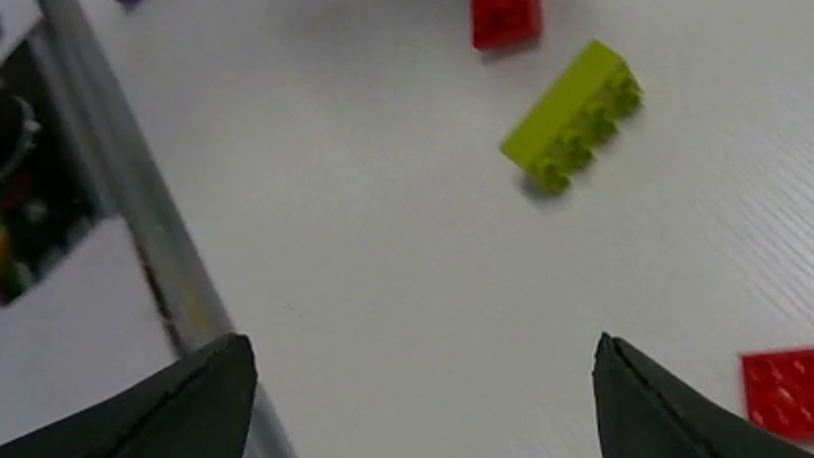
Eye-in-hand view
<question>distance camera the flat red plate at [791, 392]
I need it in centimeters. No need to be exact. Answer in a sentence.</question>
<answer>The flat red plate at [791, 392] has a depth from the camera of 27 cm.</answer>
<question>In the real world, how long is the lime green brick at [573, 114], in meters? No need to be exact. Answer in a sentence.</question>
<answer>The estimate for the length of the lime green brick at [573, 114] is 0.06 m.</answer>
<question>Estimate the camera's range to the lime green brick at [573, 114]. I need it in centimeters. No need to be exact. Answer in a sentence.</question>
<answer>The camera sees the lime green brick at [573, 114] at a depth of 33 cm.</answer>
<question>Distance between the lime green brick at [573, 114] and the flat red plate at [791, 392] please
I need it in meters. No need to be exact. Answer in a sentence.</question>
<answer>Between the lime green brick at [573, 114] and the flat red plate at [791, 392], the distance is 0.14 m.</answer>
